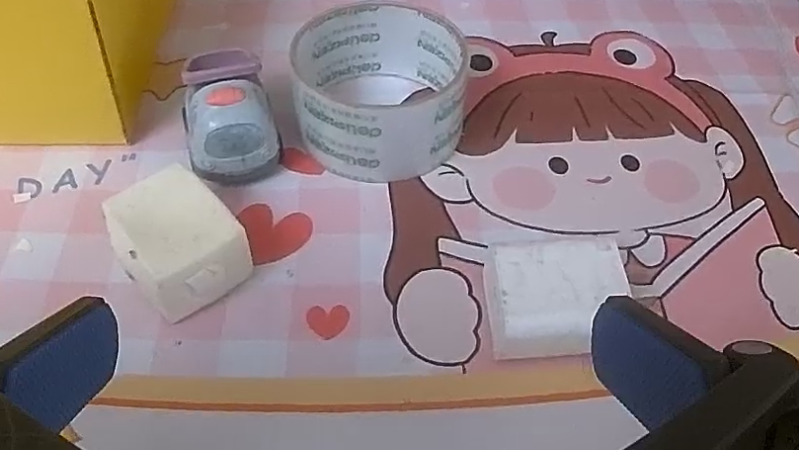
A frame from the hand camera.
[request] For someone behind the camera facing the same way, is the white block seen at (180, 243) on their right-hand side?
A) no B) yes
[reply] A) no
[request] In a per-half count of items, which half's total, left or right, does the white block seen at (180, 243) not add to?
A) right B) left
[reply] A) right
